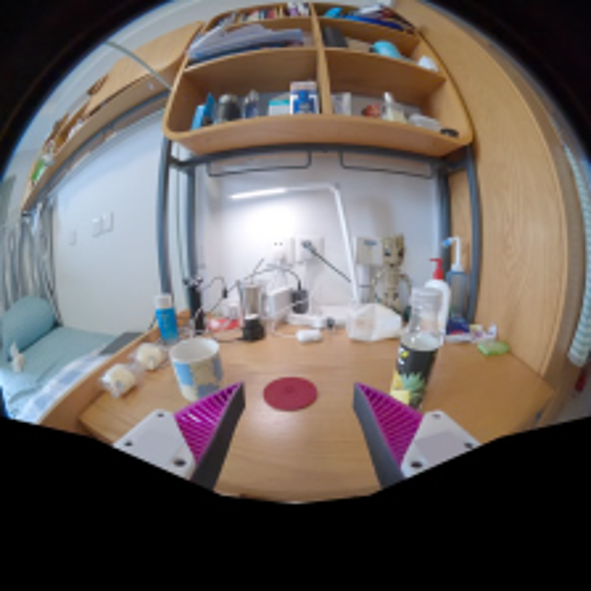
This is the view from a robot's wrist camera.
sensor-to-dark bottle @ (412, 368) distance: 0.24 meters
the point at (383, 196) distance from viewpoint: 0.69 meters
